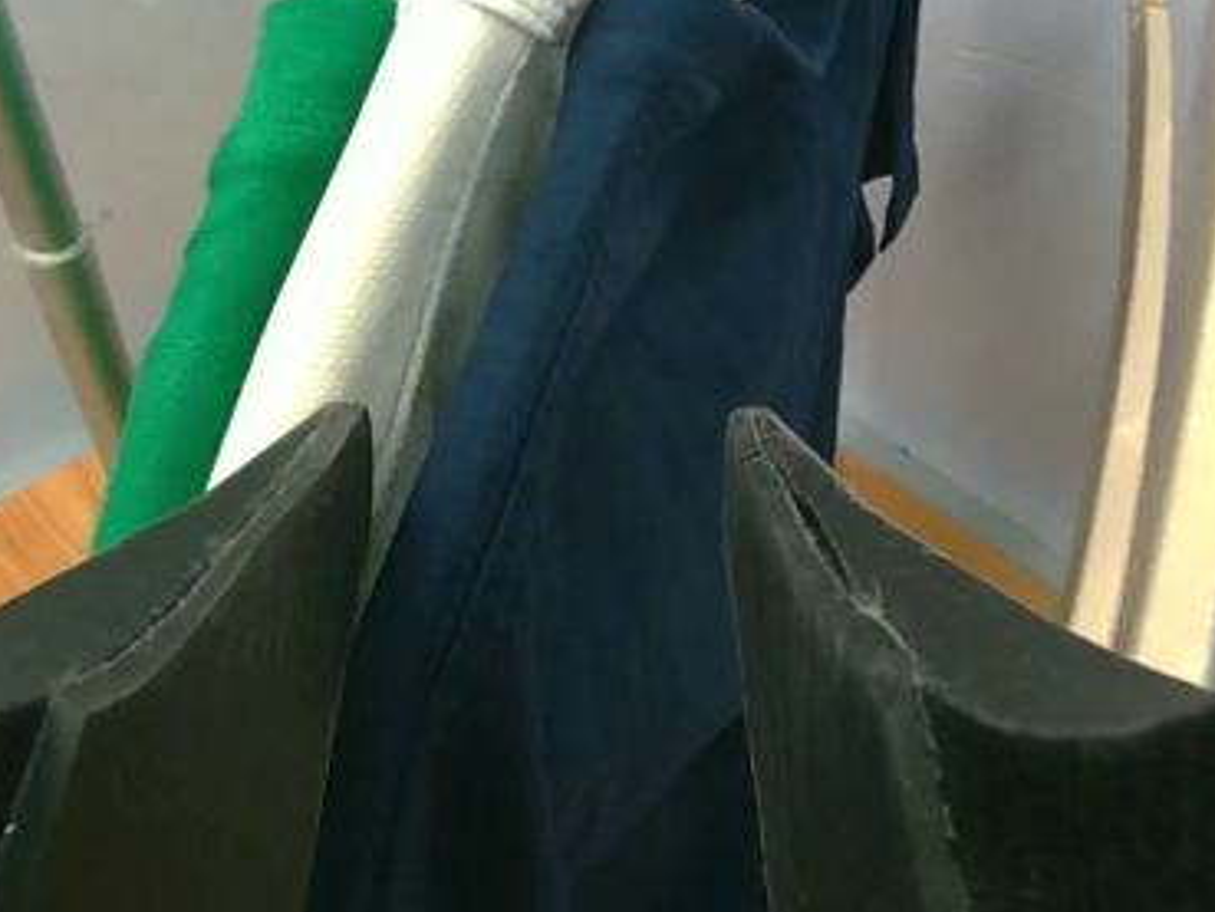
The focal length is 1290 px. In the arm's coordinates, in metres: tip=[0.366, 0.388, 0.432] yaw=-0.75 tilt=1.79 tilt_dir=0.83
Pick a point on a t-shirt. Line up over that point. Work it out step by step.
T-shirt: at (386, 294)
Where the gripper would land: (544, 458)
Offset right in the picture ≈ -0.020 m
Offset up in the picture ≈ 0.016 m
Picture right, in the arm's axes = (cos(yaw), sin(yaw)) = (cos(-0.75), sin(-0.75)) = (0.732, -0.682)
Picture up, in the arm's axes = (-sin(yaw), cos(yaw)) = (0.682, 0.732)
Move = offset right × picture right + offset up × picture up = -0.020 × (0.732, -0.682) + 0.016 × (0.682, 0.732) = (-0.004, 0.025) m
Target = tip + move = (0.366, 0.388) + (-0.004, 0.025) = (0.362, 0.413) m
Length of the move = √((-0.004)² + 0.025²) = 0.025 m
Lined up before the move (within 0.02 m)? 0.025 ≥ 0.02, so no
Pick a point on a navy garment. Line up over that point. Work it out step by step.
Navy garment: at (538, 857)
Where the gripper would land: (544, 458)
Offset right in the picture ≈ -0.001 m
Offset up in the picture ≈ -0.022 m
Picture right, in the arm's axes = (cos(yaw), sin(yaw)) = (cos(-0.75), sin(-0.75)) = (0.732, -0.682)
Picture up, in the arm's axes = (-sin(yaw), cos(yaw)) = (0.682, 0.732)
Move = offset right × picture right + offset up × picture up = -0.001 × (0.732, -0.682) + (-0.022) × (0.682, 0.732) = (-0.016, -0.015) m
Target = tip + move = (0.366, 0.388) + (-0.016, -0.015) = (0.350, 0.373) m
Length of the move = √((-0.016)² + (-0.015)²) = 0.022 m
Lined up before the move (within 0.02 m)? 0.022 ≥ 0.02, so no
